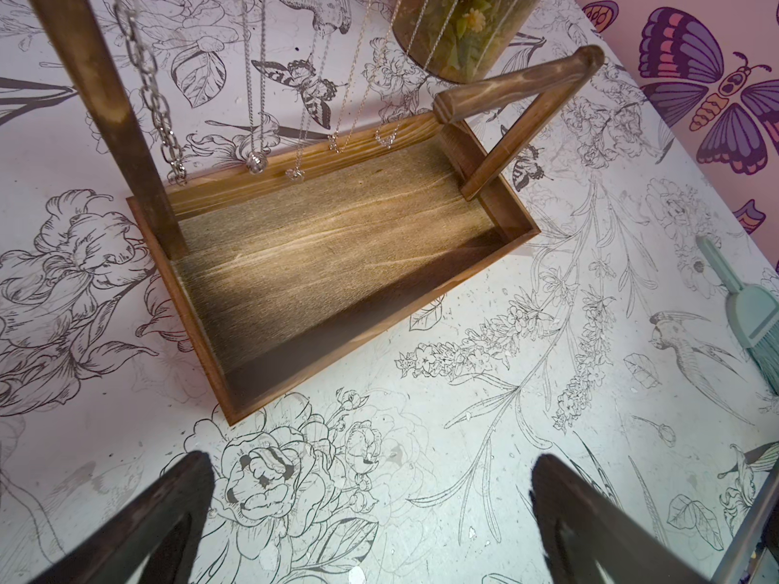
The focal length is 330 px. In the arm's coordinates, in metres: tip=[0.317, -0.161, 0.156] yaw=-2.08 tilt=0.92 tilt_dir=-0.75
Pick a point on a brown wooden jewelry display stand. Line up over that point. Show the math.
Brown wooden jewelry display stand: at (292, 268)
Spot straight below the gripper: (309, 453)
Gap right in the picture ≈ -0.024 m
Gap up in the picture ≈ 0.124 m
Picture right, in the arm's axes = (cos(yaw), sin(yaw)) = (cos(-2.08), sin(-2.08)) = (-0.487, -0.873)
Picture up, in the arm's axes = (-sin(yaw), cos(yaw)) = (0.873, -0.487)
Move = gap right · picture right + gap up · picture up = -0.024 · (-0.487, -0.873) + 0.124 · (0.873, -0.487) = (0.120, -0.039) m
Target = tip + move = (0.317, -0.161) + (0.120, -0.039) = (0.437, -0.200) m
Length of the move = √(0.120² + (-0.039)²) = 0.126 m
Lined up before the move (within 0.02 m)? 0.126 ≥ 0.02, so no
